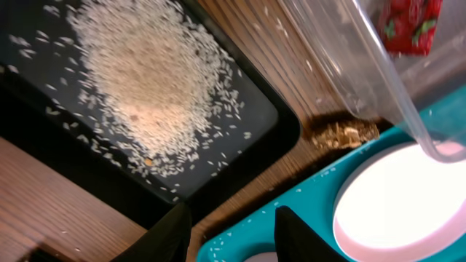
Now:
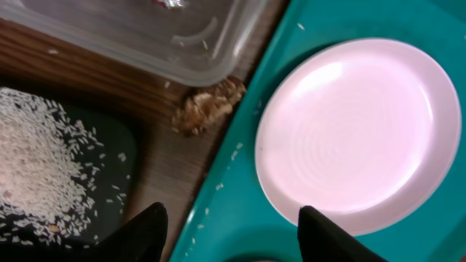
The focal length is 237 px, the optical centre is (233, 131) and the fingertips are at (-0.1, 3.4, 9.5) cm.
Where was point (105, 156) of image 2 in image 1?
[235, 128]
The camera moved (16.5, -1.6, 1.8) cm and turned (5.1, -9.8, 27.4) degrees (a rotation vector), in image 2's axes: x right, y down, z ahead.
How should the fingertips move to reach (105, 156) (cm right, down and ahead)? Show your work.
Same point in image 1: (235, 128)
Lens distortion: small
With the camera's turn undone = (235, 128) rotated by (-5.1, 9.8, -27.4) degrees = (278, 138)
Disparity in x = 278 − 105 = 173 px
Pixels from centre = 278 − 233 = 45 px
Depth = (focal length × move right − pixels from centre × move ahead) ÷ disparity = (237 × 16.5 − 45 × 1.8) ÷ 173 = (3910.5 − 81) ÷ 173 = 3829.5 ÷ 173 = 22.1 cm
Right of the camera = (x − centre x) × depth ÷ focal length = (105 − 233) × 22.1 ÷ 237 = -11.9 cm
Down from the camera = (y − centre y) × depth ÷ focal length = (156 − 131) × 22.1 ÷ 237 = 2.3 cm
Offset = (right, down, depth) − fingertips = (-11.9, 2.3, 22.1) − (-0.1, 3.4, 9.5) = (-11.8, -1.1, 12.6) cm
Would the fingertips close on that exact spot? no
